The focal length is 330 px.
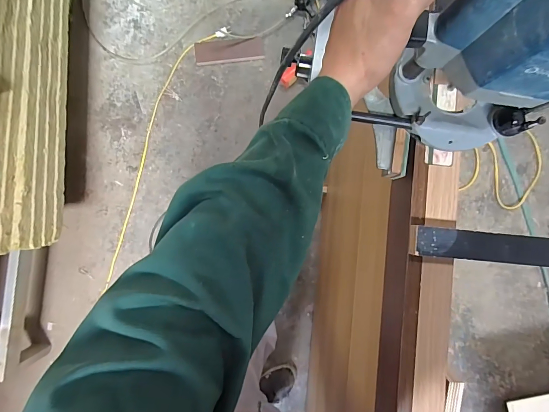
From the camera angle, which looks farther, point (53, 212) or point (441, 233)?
point (53, 212)

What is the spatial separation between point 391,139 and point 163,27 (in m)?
1.130

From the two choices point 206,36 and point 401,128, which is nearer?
point 401,128

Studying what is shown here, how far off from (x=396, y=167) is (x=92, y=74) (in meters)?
1.210

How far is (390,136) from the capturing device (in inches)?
15.87

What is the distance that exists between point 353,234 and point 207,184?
0.530 m

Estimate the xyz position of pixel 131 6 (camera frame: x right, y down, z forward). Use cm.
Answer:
(-51.9, -72.6, 120.3)

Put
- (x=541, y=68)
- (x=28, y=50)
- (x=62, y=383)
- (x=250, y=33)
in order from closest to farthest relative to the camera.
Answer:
(x=62, y=383) < (x=541, y=68) < (x=28, y=50) < (x=250, y=33)

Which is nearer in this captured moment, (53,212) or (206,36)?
(53,212)

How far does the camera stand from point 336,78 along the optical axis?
0.268 metres

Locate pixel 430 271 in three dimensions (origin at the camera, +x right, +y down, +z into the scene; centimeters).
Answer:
(18.8, 7.9, 39.7)

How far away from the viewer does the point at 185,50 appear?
121.0cm

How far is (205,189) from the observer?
0.770ft

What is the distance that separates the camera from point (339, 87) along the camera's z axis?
26.4 centimetres

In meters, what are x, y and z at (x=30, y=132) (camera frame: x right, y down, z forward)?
(-0.651, -0.197, 0.896)

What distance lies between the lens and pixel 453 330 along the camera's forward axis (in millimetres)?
1220

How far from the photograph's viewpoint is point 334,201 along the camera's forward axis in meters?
0.979

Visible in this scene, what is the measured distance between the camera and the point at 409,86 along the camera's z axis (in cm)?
38.2

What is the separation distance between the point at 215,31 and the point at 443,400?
4.083 ft

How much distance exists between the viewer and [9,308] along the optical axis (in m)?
0.975

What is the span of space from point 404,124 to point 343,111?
0.156 meters

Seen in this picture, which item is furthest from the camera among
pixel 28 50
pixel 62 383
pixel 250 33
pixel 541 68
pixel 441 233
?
pixel 250 33

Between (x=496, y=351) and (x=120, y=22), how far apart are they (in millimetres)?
1812
